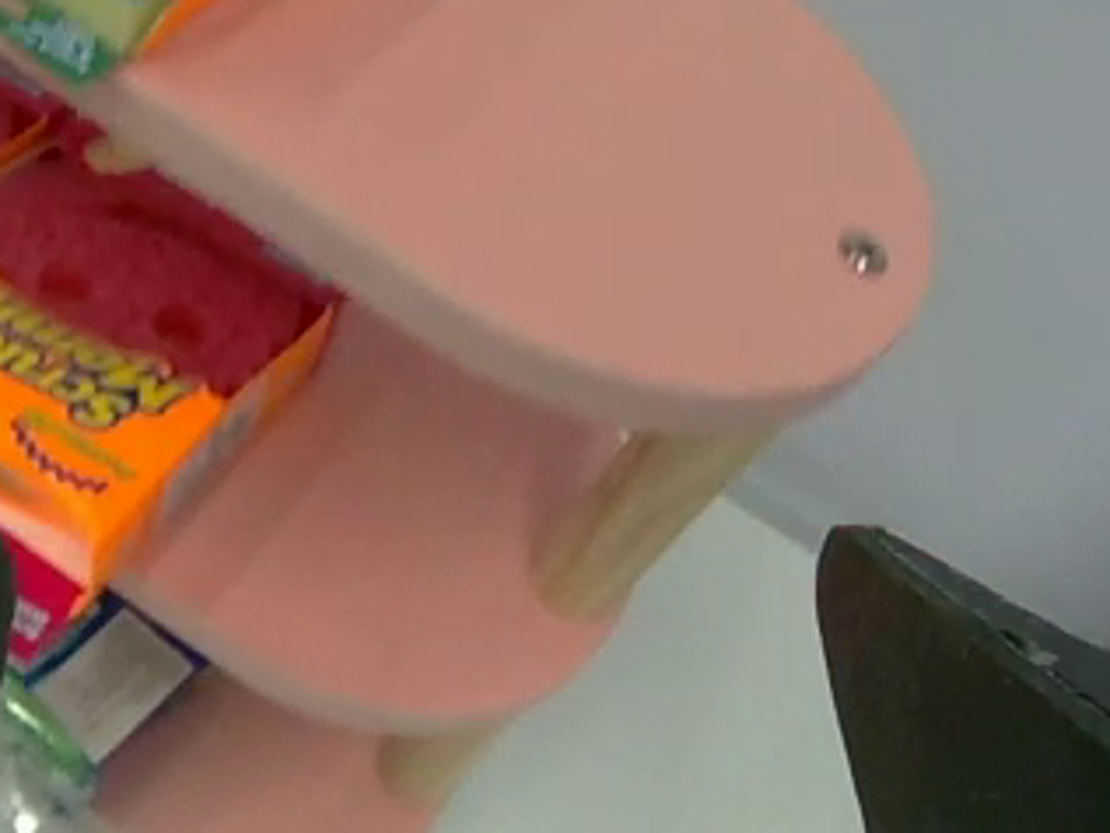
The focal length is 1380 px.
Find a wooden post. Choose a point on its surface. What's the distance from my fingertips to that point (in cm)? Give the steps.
Where the fingertips would meet: at (410, 555), depth ~ 14.9 cm
Wooden post: at (667, 477), depth ~ 37.5 cm
Forward = object depth - fingertip depth = 37.5 - 14.9 = 22.6 cm
Right of the fingertips ~ 6.4 cm
Down from the fingertips ~ 1.0 cm
Distance = sqrt(forward**2 + right**2 + down**2) = sqrt(22.6**2 + 6.4**2 + 1.0**2) = 23.5 cm
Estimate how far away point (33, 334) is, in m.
0.38
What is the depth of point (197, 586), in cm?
40.2
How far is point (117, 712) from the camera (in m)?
0.48
